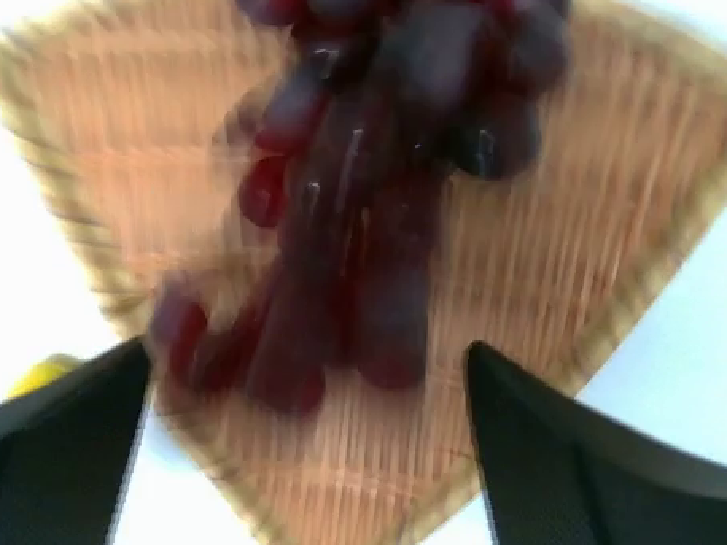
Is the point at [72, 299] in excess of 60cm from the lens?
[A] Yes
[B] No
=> [B]
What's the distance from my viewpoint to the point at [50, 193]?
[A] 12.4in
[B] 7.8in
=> [B]
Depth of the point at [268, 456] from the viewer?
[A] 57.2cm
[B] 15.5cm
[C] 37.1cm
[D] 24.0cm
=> [D]
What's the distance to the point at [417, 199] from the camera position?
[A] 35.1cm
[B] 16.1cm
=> [B]
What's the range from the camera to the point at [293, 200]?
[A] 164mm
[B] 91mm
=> [A]
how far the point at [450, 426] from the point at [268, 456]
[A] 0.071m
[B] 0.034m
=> [A]
